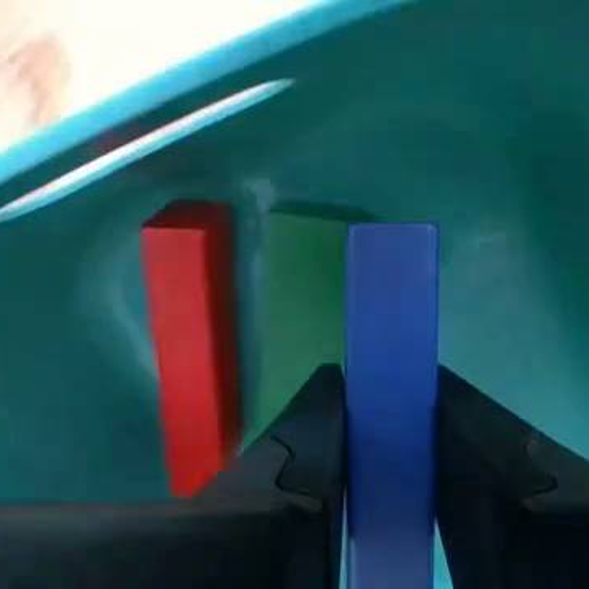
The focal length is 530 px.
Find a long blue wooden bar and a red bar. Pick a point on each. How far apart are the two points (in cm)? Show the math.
Long blue wooden bar: pixel (390, 377), depth ≈ 8.3 cm
Red bar: pixel (187, 342), depth ≈ 12.9 cm
Offset in the image plane ≈ 4.4 cm
Depth offset = 12.9 − 8.3 = 4.6 cm
Straight-line distance = √(offset in the image plane² + depth offset²) = √(4.4² + 4.6²) = 6.4 cm
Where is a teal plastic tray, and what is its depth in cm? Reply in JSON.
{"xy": [584, 213], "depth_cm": 10.6}
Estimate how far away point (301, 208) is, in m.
0.135
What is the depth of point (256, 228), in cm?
13.8
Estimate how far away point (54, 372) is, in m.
0.133
